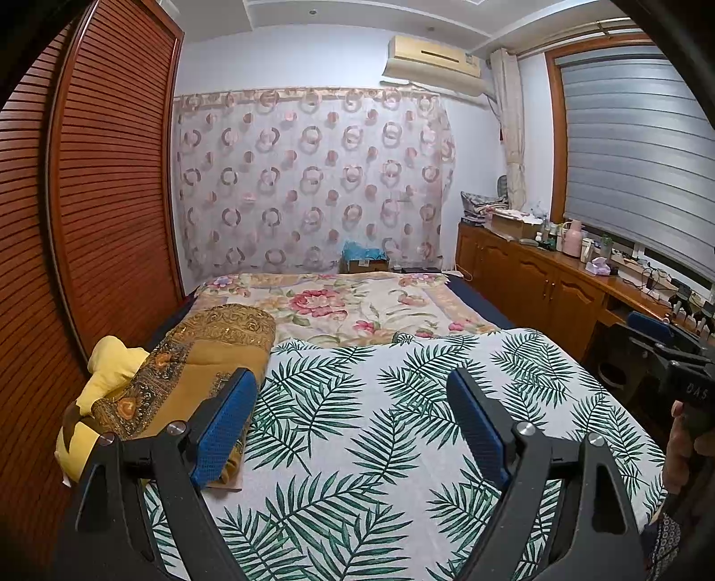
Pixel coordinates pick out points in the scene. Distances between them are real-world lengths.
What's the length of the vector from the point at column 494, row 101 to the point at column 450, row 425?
roughly 271.4 cm

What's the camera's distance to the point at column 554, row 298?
roughly 126.6 cm

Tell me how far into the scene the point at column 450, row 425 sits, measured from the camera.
roughly 29.8 cm

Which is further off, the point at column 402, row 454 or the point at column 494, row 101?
the point at column 494, row 101

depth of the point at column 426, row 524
roughly 18.4 cm

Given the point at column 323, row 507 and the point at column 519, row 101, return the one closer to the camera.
the point at column 323, row 507

